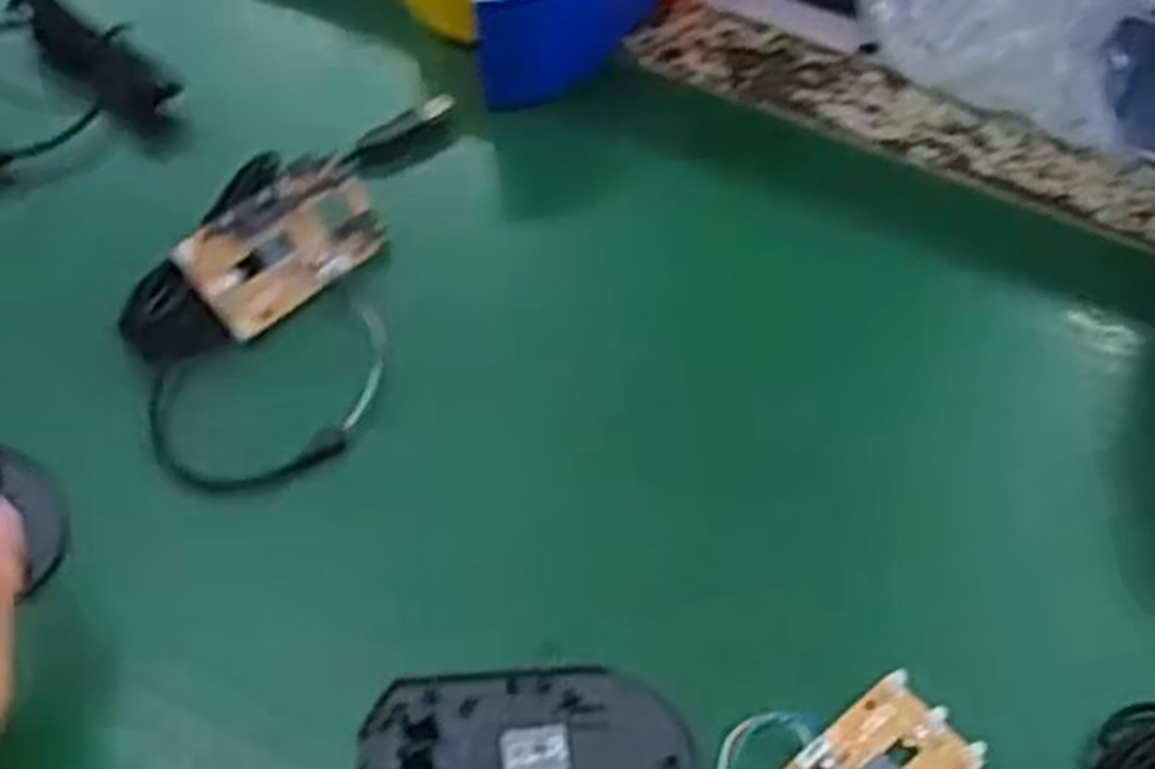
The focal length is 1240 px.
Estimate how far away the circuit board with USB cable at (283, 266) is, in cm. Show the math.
Endpoints: (450, 97), (171, 476)
Physical span ~ 19.2 cm
Apparent span = sqrt((450 - 171)**2 + (476 - 97)**2) = 471 px
Distance from the camera = focal length * physical span / apparent span = 1240 * 19.2 / 471 = 50.5 cm
